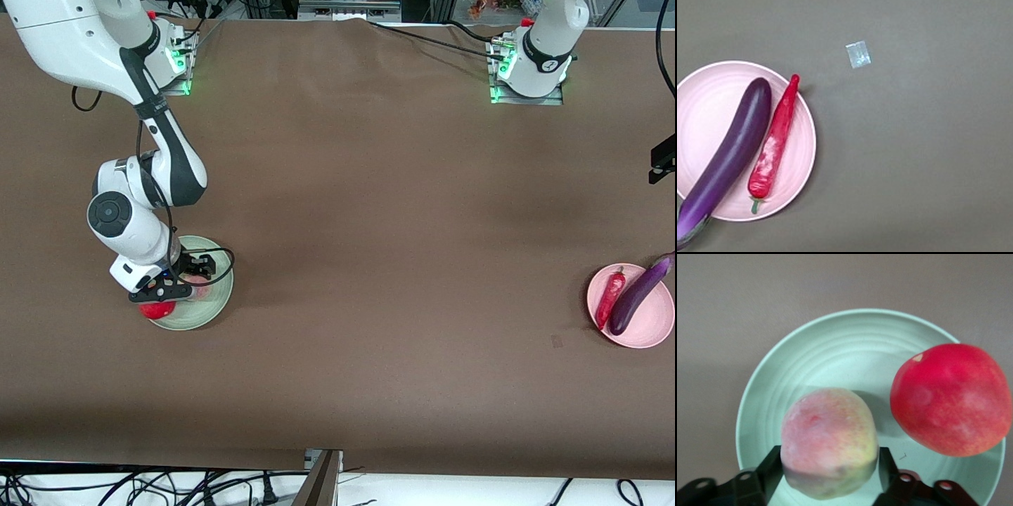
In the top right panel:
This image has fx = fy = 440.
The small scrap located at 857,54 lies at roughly 572 millimetres from the camera.
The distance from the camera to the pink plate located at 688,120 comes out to 575 millimetres.
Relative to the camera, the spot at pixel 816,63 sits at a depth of 575 millimetres.
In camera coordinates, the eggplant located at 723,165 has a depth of 532 millimetres.
